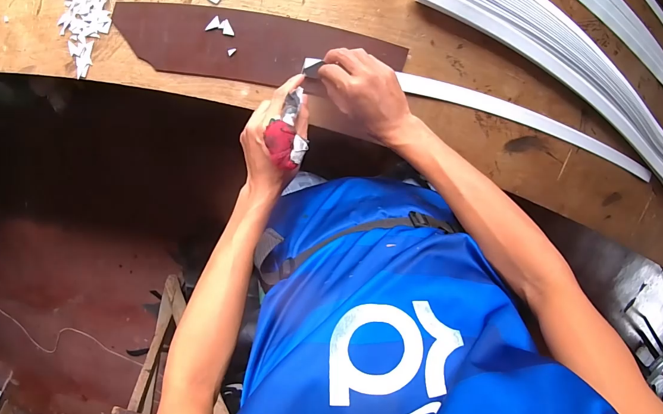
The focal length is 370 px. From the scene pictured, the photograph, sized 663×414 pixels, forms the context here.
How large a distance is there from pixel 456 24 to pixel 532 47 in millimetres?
128

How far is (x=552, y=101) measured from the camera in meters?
0.529

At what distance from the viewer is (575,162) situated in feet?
1.918

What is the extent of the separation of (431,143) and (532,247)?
0.549 ft

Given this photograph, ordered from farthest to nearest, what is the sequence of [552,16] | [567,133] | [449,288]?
[567,133] > [552,16] > [449,288]

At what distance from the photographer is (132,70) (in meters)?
0.445

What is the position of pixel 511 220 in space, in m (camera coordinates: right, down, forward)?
(0.184, 0.011, 0.341)

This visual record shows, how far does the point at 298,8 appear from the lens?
1.448 feet

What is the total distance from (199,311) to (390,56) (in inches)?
16.20

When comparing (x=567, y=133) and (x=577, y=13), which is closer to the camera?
(x=577, y=13)

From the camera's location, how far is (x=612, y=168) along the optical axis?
1.975 feet

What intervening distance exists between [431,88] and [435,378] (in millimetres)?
406

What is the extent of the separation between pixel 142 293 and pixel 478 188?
5.125ft

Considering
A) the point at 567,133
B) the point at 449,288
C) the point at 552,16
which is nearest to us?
the point at 449,288

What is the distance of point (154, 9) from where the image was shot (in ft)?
1.349

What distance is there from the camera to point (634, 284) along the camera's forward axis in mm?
1984

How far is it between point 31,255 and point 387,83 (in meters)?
1.766

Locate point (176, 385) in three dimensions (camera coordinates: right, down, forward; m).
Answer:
(-0.152, 0.177, 0.309)

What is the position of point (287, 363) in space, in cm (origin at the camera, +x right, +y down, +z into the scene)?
(-3.2, 11.7, 25.5)

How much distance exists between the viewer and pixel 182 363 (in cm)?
32.6

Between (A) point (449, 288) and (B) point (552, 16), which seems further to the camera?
(B) point (552, 16)

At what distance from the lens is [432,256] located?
34.2 cm
